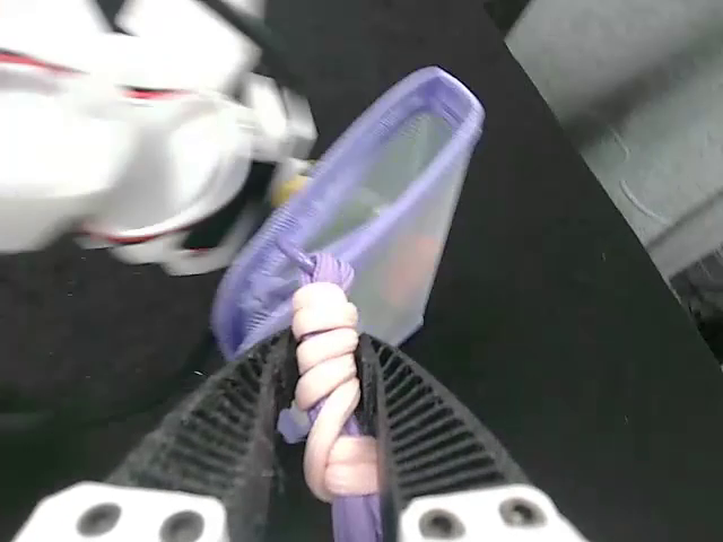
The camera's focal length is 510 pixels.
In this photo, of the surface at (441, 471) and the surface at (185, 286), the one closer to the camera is the surface at (441, 471).
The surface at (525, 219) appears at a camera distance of 0.360 metres.
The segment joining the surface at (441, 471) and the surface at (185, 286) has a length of 0.236 metres.
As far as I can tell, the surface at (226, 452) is 0.089 metres from the camera.
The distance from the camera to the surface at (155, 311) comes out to 0.281 metres.
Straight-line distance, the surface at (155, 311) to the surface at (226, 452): 0.214 metres.
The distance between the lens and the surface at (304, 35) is 0.345 metres.
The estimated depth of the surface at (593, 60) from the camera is 0.537 metres.
